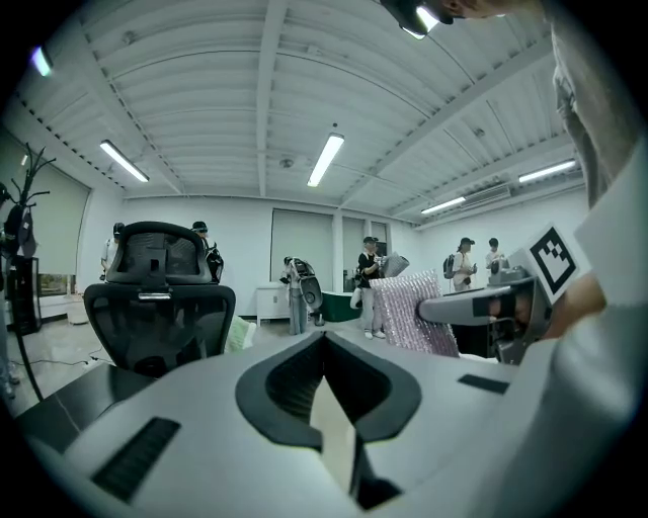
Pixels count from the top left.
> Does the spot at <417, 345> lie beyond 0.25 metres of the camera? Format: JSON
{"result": false}
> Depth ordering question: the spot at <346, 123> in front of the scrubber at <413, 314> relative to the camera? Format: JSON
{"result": false}
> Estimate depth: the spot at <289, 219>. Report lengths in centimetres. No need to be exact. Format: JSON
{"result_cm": 349}
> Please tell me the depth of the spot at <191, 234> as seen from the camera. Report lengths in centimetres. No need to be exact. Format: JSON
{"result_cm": 40}
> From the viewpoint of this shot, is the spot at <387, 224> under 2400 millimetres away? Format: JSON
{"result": false}
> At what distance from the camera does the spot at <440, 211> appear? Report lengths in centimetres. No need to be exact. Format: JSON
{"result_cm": 378}
